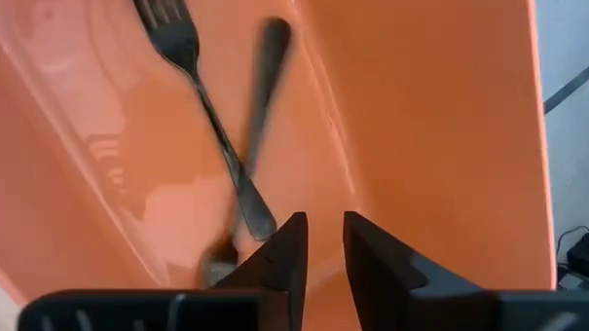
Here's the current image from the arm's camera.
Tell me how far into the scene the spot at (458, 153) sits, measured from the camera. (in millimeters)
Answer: roughly 148 mm
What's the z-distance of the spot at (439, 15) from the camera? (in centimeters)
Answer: roughly 12.5 cm
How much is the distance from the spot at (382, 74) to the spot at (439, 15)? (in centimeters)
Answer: roughly 4.4 cm
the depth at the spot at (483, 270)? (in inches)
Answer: roughly 6.2 in
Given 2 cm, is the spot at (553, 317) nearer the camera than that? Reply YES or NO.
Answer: NO
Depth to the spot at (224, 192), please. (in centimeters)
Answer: roughly 19.6 cm
